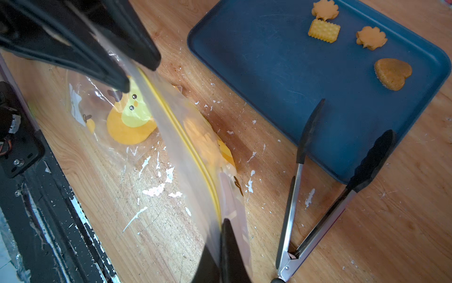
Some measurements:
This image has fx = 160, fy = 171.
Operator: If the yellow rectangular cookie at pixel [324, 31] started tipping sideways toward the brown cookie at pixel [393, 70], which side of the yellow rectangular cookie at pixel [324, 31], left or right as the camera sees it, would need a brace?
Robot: right
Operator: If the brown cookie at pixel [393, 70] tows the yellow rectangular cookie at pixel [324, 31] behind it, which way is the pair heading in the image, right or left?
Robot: right
